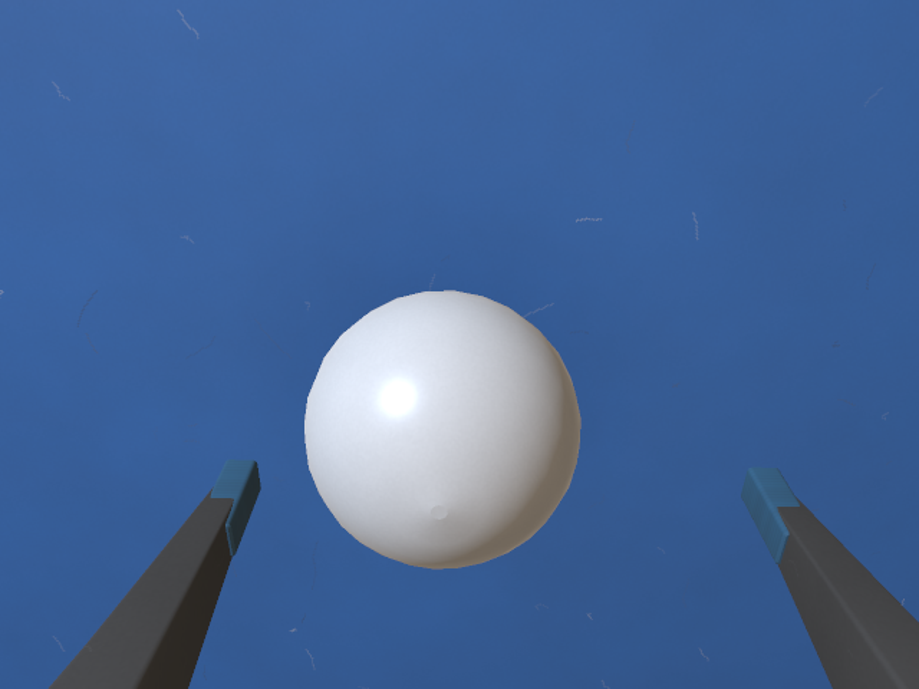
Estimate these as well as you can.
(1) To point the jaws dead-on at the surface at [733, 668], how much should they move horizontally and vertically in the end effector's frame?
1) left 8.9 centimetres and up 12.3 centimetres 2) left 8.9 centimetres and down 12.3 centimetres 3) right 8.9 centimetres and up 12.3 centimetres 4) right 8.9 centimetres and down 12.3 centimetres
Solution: 4) right 8.9 centimetres and down 12.3 centimetres
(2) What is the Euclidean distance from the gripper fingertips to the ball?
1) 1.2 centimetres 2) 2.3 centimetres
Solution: 2) 2.3 centimetres
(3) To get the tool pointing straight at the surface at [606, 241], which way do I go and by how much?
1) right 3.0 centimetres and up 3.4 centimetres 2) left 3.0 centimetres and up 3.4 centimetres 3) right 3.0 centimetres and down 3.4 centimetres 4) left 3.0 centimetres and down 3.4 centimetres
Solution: 1) right 3.0 centimetres and up 3.4 centimetres
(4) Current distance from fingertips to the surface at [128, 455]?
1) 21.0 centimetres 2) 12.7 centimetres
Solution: 2) 12.7 centimetres
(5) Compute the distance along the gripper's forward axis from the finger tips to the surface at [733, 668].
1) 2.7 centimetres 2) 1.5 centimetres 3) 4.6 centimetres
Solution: 3) 4.6 centimetres
